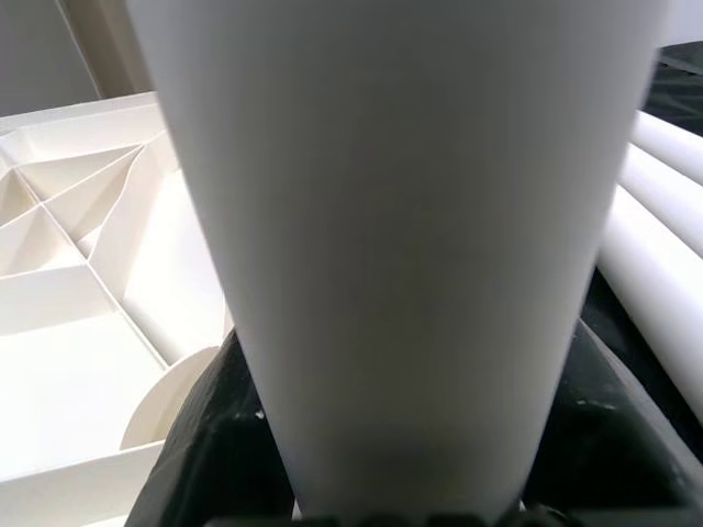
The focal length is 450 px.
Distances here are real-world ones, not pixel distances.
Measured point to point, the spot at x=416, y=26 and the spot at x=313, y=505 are 61 millimeters apart.
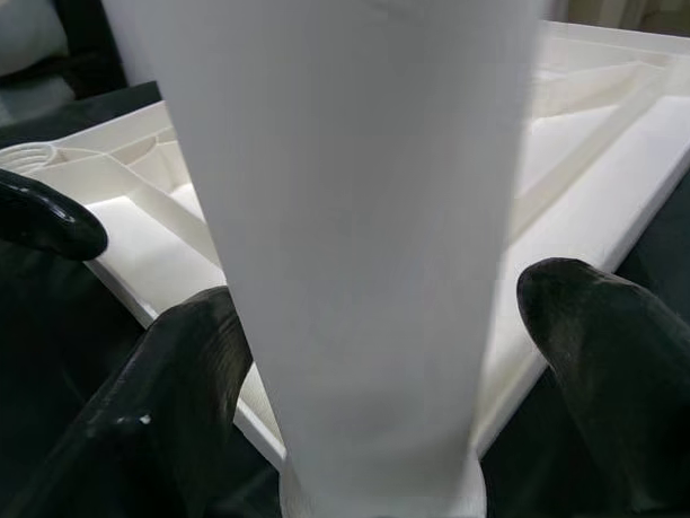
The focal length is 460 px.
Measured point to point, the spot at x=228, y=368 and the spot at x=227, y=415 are 9 millimeters apart.
